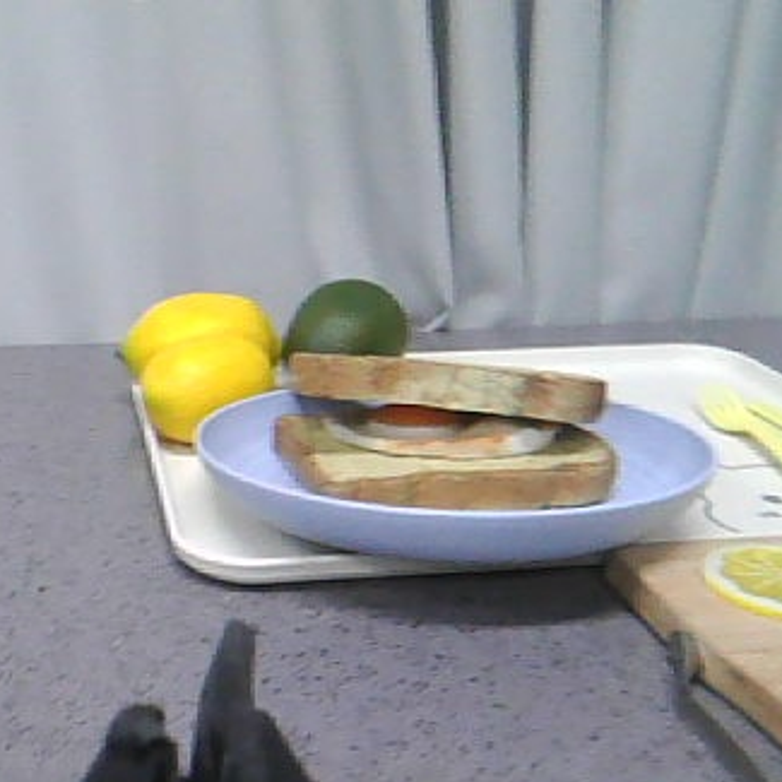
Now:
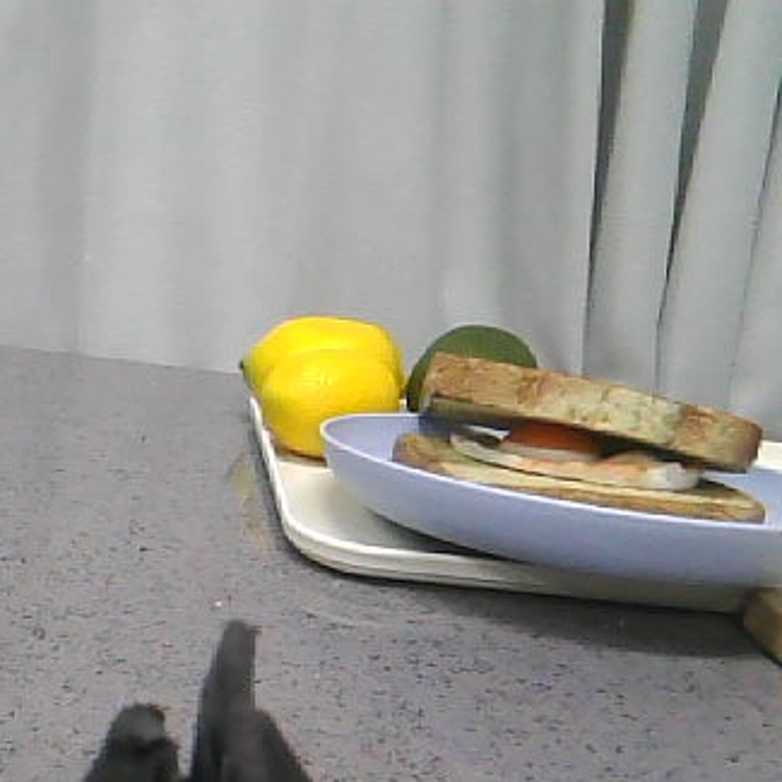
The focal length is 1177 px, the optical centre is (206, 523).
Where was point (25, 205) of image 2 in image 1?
out of view
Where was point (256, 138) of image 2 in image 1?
[101, 107]
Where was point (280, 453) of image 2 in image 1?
[165, 447]
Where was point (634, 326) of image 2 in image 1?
[498, 239]
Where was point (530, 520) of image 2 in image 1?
[395, 526]
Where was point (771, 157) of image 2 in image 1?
[611, 53]
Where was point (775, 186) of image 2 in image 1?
[618, 81]
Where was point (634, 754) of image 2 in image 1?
[503, 748]
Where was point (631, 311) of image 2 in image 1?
[494, 226]
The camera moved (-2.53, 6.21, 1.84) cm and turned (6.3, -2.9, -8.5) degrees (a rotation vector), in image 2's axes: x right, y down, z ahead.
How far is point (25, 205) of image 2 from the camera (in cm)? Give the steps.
In image 1: out of view, so can't triangulate
Depth by eye ~ 75.3 cm
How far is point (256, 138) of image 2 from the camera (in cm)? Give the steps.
In image 1: (101, 107)
Lens distortion: small
Without the rotation = (101, 107) rotated by (-6.3, 2.9, 8.5) degrees = (214, 242)
Shift in y = 242 - 138 = 104 px
Pixels from centre = 242 - 523 = -281 px
Depth = (focal length * move down - pixels from centre * move ahead) / shift = (1177 * 6.21 - (-281) * 1.84) / 104 = (7309.17 - (-517.04)) / 104 = 7826.21 / 104 = 75.3 cm
